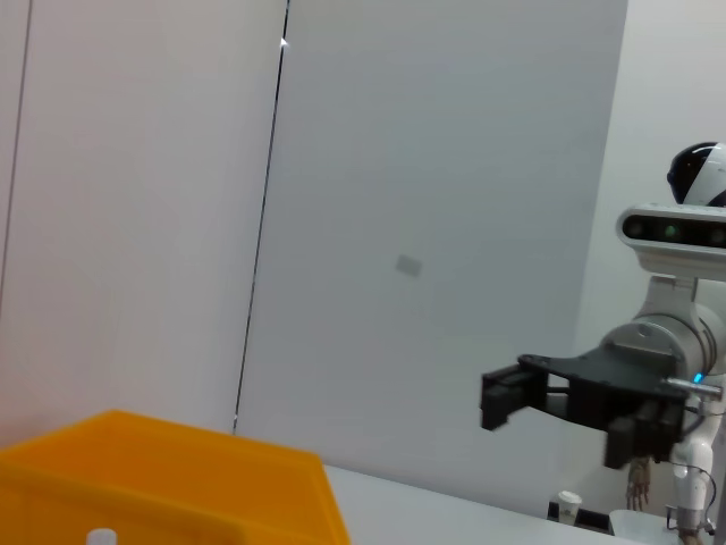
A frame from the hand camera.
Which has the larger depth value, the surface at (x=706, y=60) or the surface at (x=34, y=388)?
surface at (x=706, y=60)

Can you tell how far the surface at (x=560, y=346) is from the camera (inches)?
31.4

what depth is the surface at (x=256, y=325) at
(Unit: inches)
34.9

